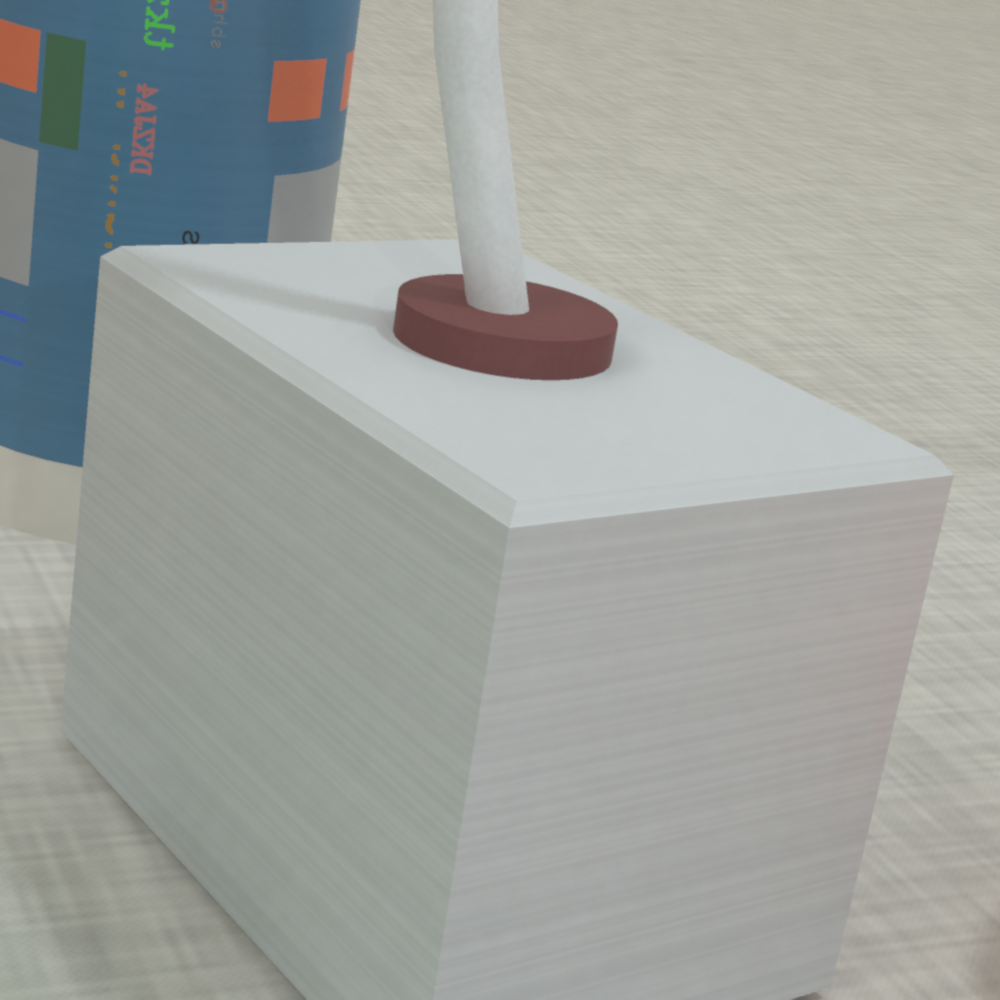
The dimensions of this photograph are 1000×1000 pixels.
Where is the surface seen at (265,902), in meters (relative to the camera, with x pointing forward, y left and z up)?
(0.262, 0.029, -0.050)

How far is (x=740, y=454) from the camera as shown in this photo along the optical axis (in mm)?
239

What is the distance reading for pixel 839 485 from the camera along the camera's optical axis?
0.239 m

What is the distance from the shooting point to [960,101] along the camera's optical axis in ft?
3.529

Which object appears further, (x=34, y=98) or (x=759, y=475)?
(x=34, y=98)

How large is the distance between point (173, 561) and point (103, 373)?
30mm

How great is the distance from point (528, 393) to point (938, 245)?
0.514 metres

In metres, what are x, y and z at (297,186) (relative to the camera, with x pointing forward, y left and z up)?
(0.370, 0.036, 0.056)

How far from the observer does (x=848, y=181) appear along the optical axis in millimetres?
822

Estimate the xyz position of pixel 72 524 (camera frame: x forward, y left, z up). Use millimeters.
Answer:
(377, 77, -4)

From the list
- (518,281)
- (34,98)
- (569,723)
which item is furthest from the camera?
(34,98)

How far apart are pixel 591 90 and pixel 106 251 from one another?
60.2 centimetres

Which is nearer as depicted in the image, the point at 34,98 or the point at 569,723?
the point at 569,723

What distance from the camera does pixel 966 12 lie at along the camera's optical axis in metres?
1.502

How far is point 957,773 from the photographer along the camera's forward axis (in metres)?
0.345

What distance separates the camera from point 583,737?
0.754 feet

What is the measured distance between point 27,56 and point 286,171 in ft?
0.157

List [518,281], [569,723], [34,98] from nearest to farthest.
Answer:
[569,723] → [518,281] → [34,98]

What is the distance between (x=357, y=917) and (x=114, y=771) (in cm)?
6.5

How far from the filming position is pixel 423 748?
0.750 ft

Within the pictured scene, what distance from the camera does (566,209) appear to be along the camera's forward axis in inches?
27.52

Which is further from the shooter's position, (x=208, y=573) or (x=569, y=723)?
(x=208, y=573)

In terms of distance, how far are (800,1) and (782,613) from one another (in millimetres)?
1227
